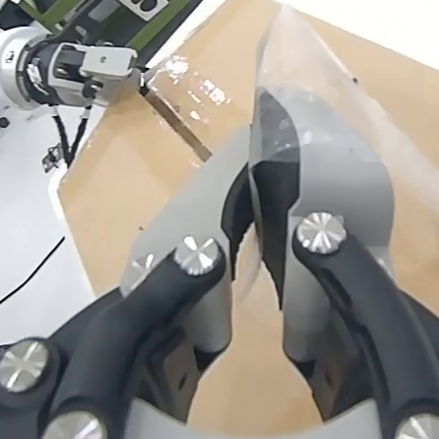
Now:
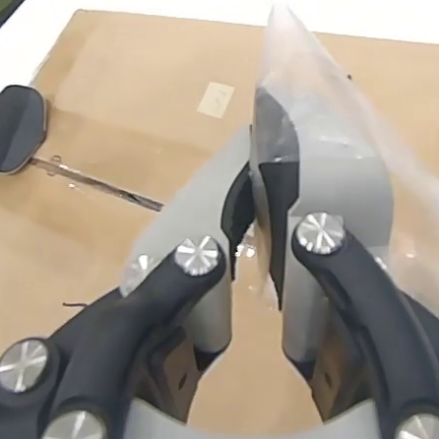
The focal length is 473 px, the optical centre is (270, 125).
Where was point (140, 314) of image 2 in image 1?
on the gripper
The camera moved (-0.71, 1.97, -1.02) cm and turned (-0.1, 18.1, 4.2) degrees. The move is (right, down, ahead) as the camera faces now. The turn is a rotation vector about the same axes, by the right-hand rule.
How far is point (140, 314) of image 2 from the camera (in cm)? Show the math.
Match in image 1: it moves with the camera, so can't triangulate
Depth by eye: about 7.5 cm
